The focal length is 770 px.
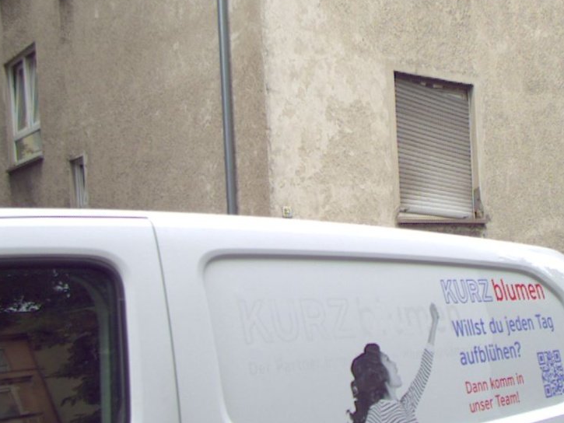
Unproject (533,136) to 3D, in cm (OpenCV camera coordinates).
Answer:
(345, -96, 1069)

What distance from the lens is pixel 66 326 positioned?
178 centimetres

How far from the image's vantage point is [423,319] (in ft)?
6.90

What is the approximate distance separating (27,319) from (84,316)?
117mm

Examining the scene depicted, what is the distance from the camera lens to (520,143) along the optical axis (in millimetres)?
10486

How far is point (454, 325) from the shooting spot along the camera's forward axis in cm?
234

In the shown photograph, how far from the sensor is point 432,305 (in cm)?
215

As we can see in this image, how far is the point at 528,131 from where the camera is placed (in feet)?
34.9

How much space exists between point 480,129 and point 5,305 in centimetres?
912

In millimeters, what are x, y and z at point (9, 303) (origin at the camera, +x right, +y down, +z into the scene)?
(-523, 173, 1485)

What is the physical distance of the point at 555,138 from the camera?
1104 cm

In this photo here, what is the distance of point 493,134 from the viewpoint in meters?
10.1

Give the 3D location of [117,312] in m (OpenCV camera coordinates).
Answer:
(-0.36, 0.22, 1.69)

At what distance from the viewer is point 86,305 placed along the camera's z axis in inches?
62.6
